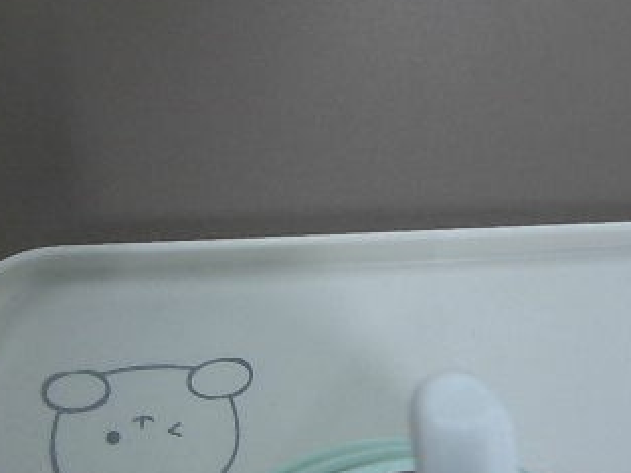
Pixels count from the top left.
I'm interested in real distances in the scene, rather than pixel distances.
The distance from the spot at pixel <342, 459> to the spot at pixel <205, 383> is 48 mm.
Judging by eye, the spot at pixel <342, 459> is 297 mm from the camera.
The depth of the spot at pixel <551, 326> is 321 mm.
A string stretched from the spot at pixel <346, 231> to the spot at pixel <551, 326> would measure 78 mm.
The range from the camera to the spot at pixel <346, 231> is 312 mm.
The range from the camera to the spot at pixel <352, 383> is 305 mm.
